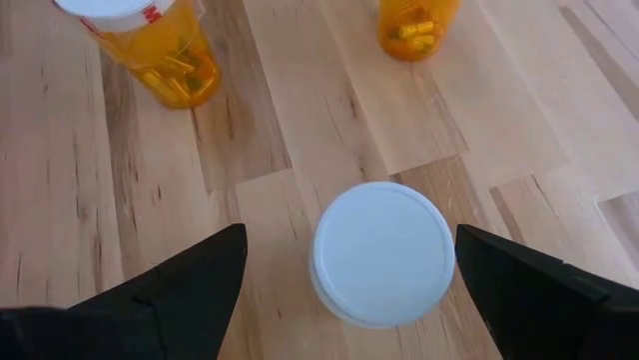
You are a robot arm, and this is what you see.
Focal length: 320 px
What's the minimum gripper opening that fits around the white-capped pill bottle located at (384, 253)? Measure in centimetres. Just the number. 3.5
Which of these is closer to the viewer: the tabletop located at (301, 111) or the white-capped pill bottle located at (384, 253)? white-capped pill bottle
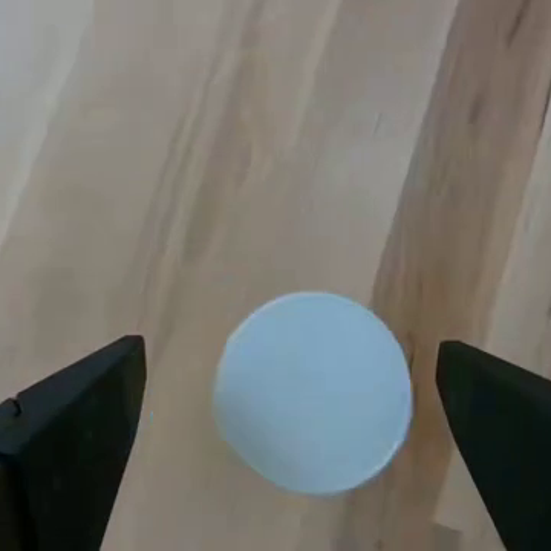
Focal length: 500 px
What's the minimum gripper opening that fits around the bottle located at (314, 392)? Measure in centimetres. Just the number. 4.5
